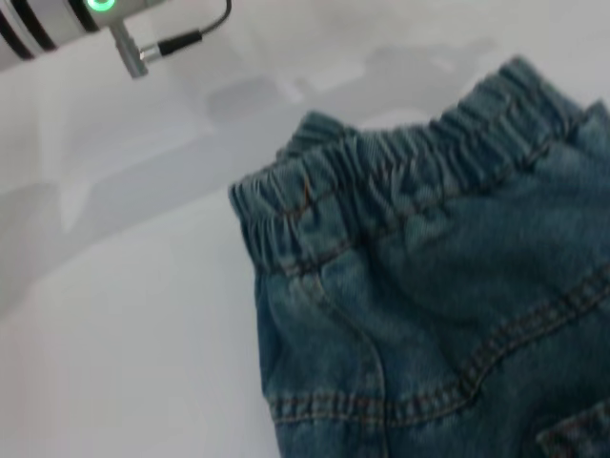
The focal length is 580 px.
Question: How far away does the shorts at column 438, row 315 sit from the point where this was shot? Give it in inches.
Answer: 11.3 inches

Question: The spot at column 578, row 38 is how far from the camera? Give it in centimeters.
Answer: 41.6 centimeters

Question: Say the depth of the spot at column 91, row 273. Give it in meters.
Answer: 0.342 meters

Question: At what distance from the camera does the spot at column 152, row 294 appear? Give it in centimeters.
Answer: 32.2 centimeters

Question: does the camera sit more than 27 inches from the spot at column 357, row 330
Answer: No

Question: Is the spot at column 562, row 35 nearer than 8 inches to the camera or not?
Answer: No

